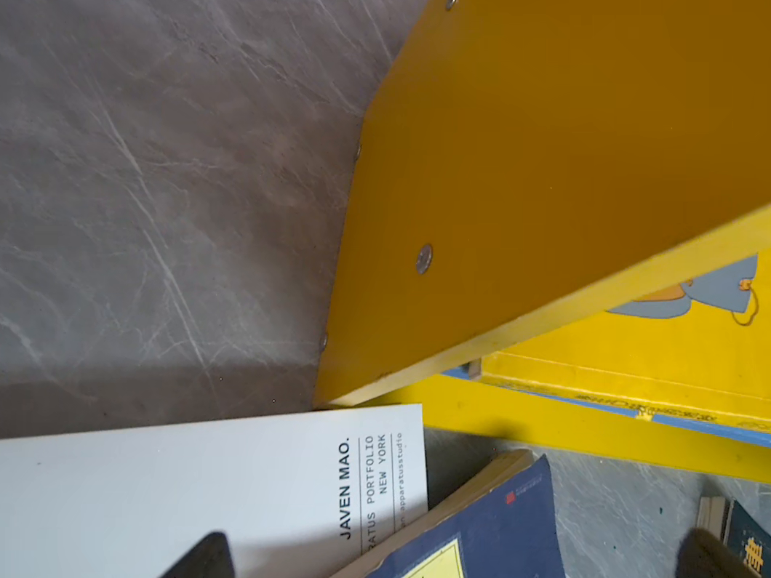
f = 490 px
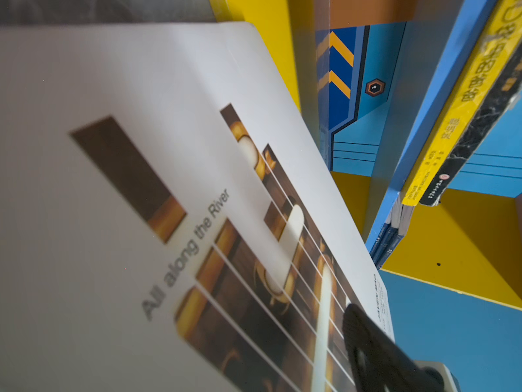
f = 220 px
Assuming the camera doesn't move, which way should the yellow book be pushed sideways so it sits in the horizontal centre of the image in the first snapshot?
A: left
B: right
A
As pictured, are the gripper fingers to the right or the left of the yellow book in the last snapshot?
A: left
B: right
A
